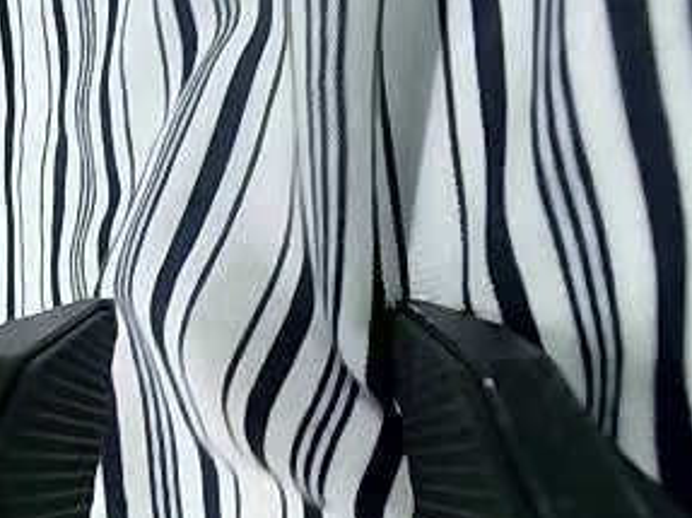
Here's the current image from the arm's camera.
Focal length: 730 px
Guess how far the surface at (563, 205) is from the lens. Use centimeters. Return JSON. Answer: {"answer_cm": 8.8}
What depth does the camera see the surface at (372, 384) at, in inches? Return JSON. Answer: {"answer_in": 4.0}
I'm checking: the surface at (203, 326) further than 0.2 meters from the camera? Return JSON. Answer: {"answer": false}
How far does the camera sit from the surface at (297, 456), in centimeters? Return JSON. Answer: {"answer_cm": 10.6}
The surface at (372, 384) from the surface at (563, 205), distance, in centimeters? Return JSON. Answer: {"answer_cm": 3.4}
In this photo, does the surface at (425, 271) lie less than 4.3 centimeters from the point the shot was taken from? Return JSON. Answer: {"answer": false}
